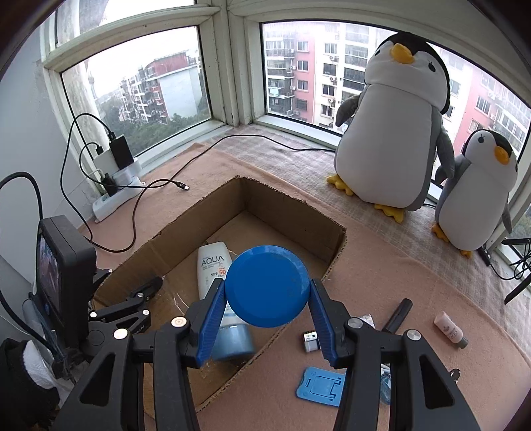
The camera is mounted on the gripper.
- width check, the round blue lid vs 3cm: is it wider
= Yep.
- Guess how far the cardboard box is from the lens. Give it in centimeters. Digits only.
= 30.3
